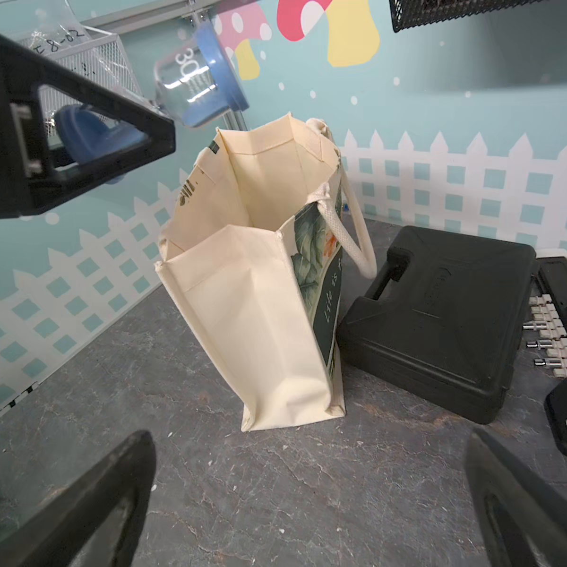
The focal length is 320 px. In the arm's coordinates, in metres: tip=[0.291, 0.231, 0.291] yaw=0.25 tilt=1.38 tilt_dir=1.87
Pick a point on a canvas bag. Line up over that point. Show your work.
Canvas bag: pixel (252, 314)
Spot straight below the gripper: below the picture
Offset right in the picture ~ -0.087 m
Offset up in the picture ~ 0.179 m
Picture right, in the arm's axes = (cos(yaw), sin(yaw)) = (cos(0.25), sin(0.25)) = (0.969, 0.247)
Picture up, in the arm's axes = (-sin(yaw), cos(yaw)) = (-0.247, 0.969)
Move = offset right * picture right + offset up * picture up = -0.087 * (0.969, 0.247) + 0.179 * (-0.247, 0.969) = (-0.129, 0.152) m
Goal = tip + move = (0.291, 0.231) + (-0.129, 0.152) = (0.162, 0.383) m
Distance to move = sqrt((-0.129)**2 + 0.152**2) = 0.199 m
Lined up before moving (within 0.02 m)? 0.199 >= 0.02, so no
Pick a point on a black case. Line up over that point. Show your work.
Black case: pixel (439, 319)
Spot straight below the gripper: below the picture
Offset right in the picture ~ 0.105 m
Offset up in the picture ~ 0.225 m
Picture right, in the arm's axes = (cos(yaw), sin(yaw)) = (cos(0.25), sin(0.25)) = (0.969, 0.247)
Picture up, in the arm's axes = (-sin(yaw), cos(yaw)) = (-0.247, 0.969)
Move = offset right * picture right + offset up * picture up = 0.105 * (0.969, 0.247) + 0.225 * (-0.247, 0.969) = (0.046, 0.244) m
Goal = tip + move = (0.291, 0.231) + (0.046, 0.244) = (0.337, 0.475) m
Distance to move = sqrt(0.046**2 + 0.244**2) = 0.248 m
Lined up before moving (within 0.02 m)? 0.248 >= 0.02, so no
